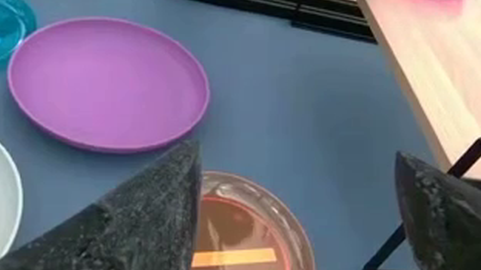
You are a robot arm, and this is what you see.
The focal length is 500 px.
Question: If you cut the photo in half but wanted to keep the magenta plate seen at column 108, row 84, which half would you keep, left or right?
Answer: left

Question: Which vertical edge of the picture, right or left, is nearest to the magenta plate seen at column 108, row 84?
Answer: left

